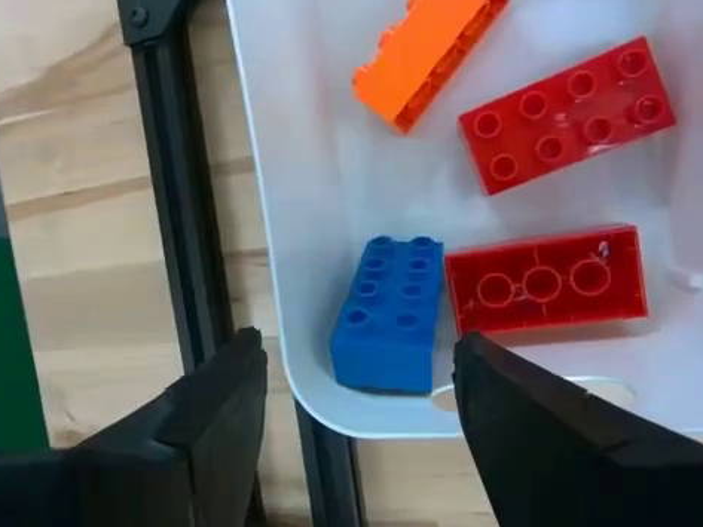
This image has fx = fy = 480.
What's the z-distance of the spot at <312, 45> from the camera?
Approx. 0.207 m.
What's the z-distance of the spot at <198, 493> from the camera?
Approx. 0.059 m.
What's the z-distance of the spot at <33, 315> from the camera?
Approx. 0.271 m.
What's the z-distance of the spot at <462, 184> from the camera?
Approx. 0.205 m.
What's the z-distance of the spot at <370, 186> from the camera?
Approx. 0.214 m.
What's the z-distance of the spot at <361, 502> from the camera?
Approx. 0.233 m.
